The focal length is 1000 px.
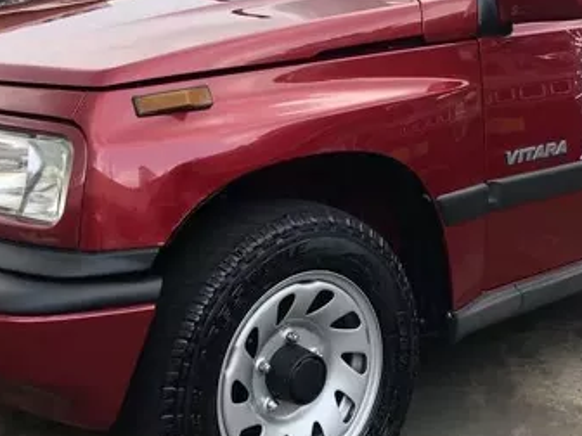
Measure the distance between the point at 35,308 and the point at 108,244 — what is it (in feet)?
0.57

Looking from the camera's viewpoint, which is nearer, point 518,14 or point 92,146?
point 92,146

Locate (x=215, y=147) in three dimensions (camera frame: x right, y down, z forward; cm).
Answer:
(-15, -14, 203)

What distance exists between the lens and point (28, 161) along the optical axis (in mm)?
2001

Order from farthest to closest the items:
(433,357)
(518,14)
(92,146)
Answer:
1. (433,357)
2. (518,14)
3. (92,146)

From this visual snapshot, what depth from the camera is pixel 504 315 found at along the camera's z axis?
269 centimetres

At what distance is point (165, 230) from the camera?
199 centimetres

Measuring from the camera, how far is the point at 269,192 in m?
2.28

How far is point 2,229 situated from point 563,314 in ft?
7.92

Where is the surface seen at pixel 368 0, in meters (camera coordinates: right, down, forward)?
(0.19, -0.52, 2.38)

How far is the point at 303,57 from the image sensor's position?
2.20 m

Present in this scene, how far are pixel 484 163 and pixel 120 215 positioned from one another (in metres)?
1.01

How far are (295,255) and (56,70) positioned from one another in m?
0.63

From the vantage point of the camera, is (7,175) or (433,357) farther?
(433,357)

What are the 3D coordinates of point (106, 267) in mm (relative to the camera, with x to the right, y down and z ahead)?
(-350, 92, 1951)

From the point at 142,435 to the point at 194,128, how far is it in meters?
0.64

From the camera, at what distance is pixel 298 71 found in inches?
86.2

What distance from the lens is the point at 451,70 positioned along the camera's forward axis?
8.00 ft

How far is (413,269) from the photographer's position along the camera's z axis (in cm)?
262

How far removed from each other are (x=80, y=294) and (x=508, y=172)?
119cm

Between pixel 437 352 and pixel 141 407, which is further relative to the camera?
pixel 437 352

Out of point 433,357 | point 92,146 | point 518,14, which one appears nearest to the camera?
point 92,146

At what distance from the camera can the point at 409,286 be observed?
2.48 meters
